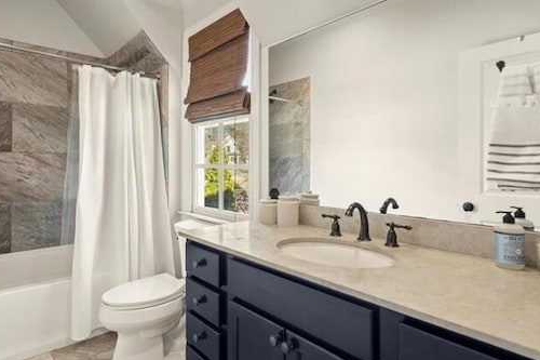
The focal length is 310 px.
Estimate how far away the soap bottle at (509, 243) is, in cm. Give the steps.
Edge pixels: (509, 210), (510, 269)
True span ~ 16.1 cm
Span in the image = sqrt((510 - 509)**2 + (269 - 210)**2) = 59 px
Depth = focal length * true span / span in the image = 310 * 16.1 / 59 = 84.6 cm
